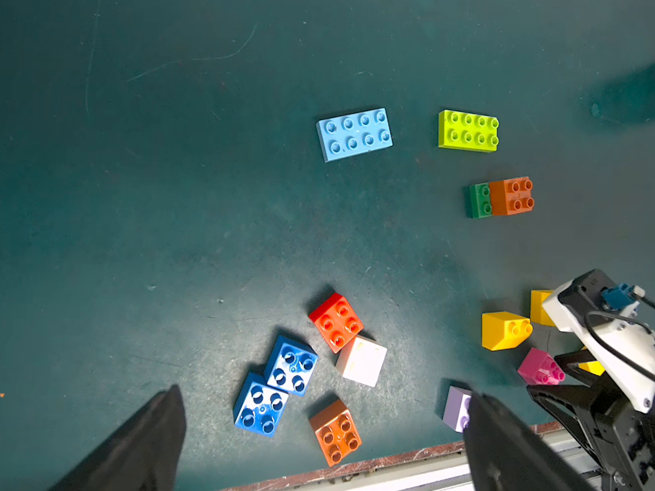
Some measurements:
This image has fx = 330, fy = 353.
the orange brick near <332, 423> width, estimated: 3.1 centimetres
